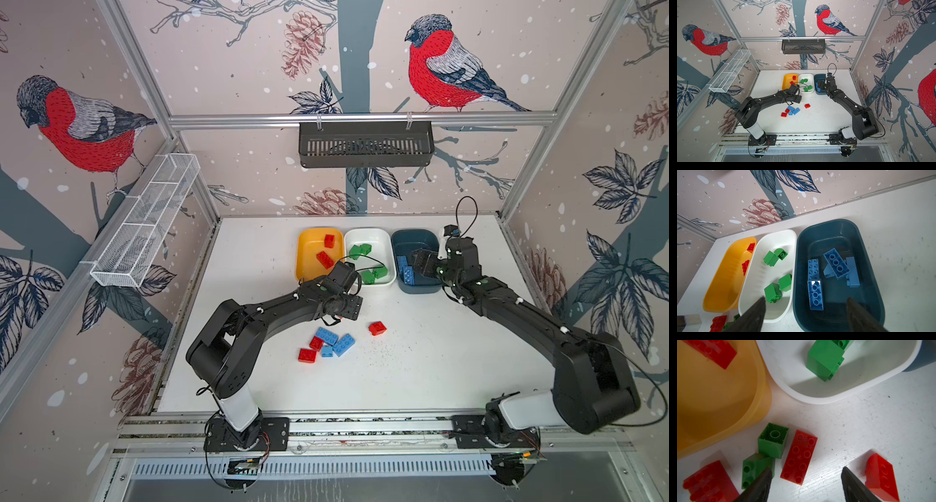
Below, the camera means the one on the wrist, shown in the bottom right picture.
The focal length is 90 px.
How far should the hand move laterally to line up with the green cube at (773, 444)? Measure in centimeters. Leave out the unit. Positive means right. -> -3.9
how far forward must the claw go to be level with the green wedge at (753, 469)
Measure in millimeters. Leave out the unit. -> 11
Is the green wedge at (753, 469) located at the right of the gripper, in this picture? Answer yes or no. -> no
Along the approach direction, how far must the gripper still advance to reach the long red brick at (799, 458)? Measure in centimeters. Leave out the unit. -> 2.6
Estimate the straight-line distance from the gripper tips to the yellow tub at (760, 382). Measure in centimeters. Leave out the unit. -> 9.0
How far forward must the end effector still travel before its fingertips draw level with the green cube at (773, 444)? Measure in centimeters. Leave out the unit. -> 2.6
